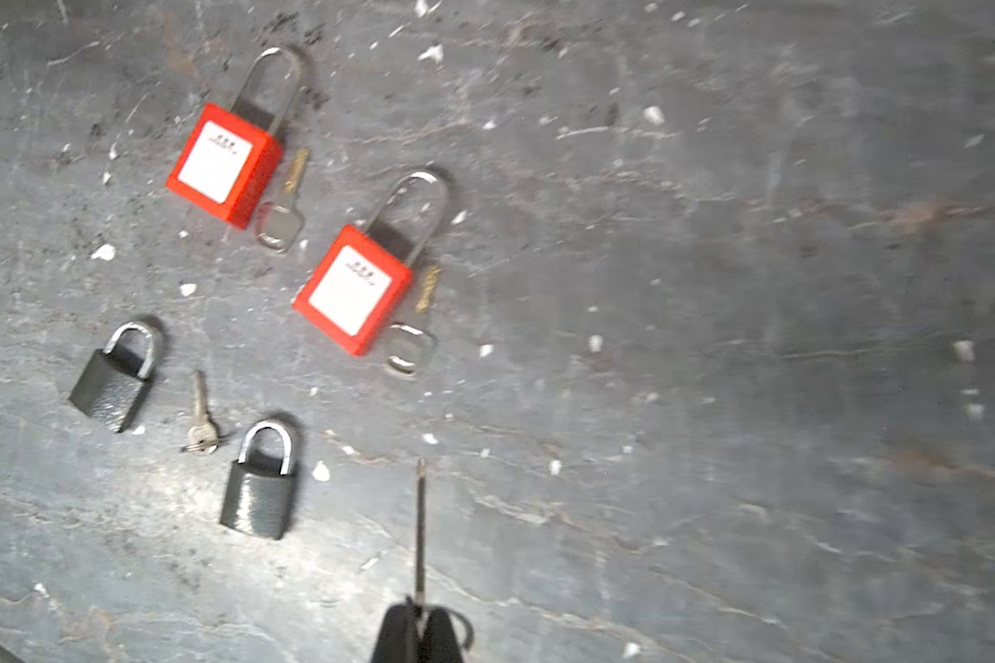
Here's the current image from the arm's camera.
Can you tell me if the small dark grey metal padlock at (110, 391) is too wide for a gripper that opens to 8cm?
No
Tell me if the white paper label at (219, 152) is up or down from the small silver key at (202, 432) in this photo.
up
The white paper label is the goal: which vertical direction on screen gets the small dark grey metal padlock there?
up
